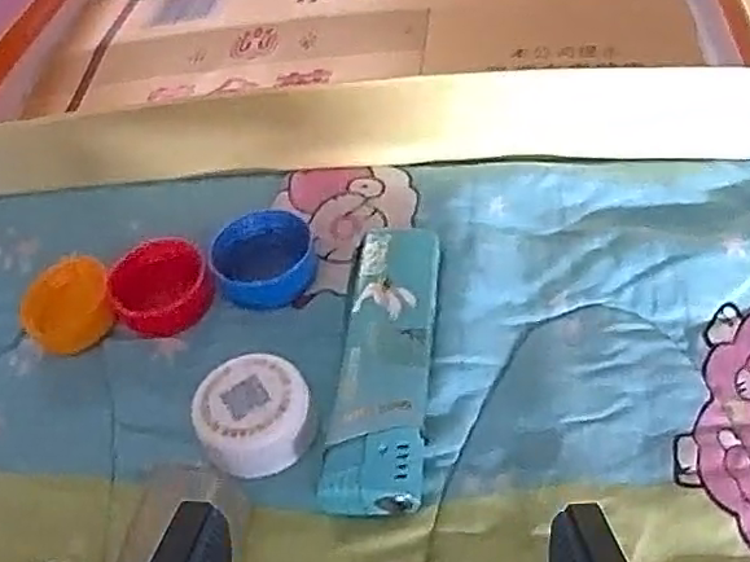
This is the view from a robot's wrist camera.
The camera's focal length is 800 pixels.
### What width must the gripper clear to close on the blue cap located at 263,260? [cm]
about 3.0 cm

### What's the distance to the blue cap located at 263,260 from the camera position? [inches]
about 9.0 in

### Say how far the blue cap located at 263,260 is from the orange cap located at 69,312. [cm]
about 6.1 cm

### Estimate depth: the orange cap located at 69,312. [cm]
about 22.3 cm

